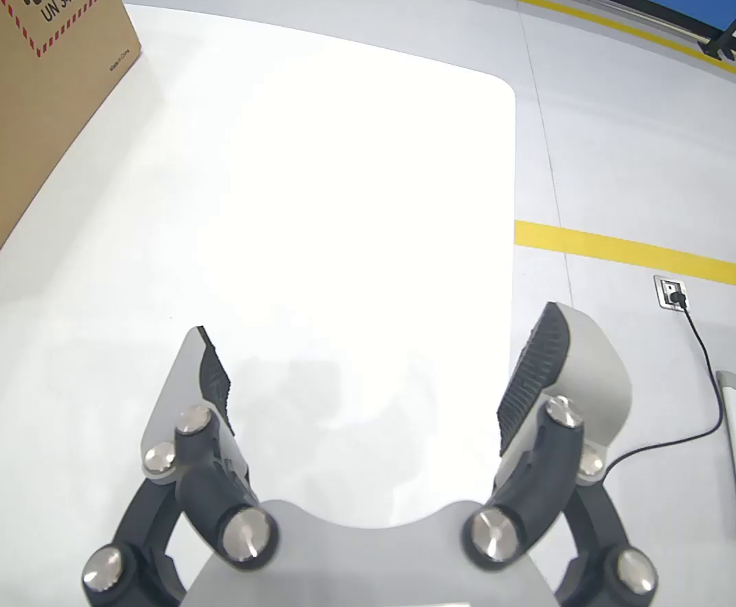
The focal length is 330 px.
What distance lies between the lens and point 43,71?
0.230m

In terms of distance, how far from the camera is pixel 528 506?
6.1 cm

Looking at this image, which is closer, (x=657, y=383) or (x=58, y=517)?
(x=58, y=517)

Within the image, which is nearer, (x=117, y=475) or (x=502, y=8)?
(x=117, y=475)

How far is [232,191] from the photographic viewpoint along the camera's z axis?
27.9cm

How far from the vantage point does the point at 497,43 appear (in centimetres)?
148.0

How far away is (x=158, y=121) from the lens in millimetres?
299

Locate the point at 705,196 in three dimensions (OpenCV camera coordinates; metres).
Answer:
(1.386, -0.436, 1.221)

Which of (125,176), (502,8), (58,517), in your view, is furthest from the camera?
(502,8)

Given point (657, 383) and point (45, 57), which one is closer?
point (45, 57)

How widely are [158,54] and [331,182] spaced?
0.242 meters

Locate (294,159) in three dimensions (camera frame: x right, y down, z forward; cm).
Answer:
(-6.8, -12.4, 29.6)

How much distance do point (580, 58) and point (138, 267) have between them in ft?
6.982

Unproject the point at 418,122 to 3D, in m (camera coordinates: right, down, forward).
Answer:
(0.048, -0.177, 0.325)

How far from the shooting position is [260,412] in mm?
219

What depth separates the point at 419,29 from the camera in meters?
1.458

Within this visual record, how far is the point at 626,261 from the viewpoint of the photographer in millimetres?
1024

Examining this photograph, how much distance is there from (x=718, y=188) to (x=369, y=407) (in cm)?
189.7

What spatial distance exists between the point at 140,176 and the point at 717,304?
5.089 ft

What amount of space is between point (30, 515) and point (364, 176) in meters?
0.319

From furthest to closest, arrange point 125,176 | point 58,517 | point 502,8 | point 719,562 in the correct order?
point 502,8, point 719,562, point 125,176, point 58,517

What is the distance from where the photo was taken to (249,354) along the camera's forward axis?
0.232 metres

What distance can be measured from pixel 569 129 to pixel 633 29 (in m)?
1.239
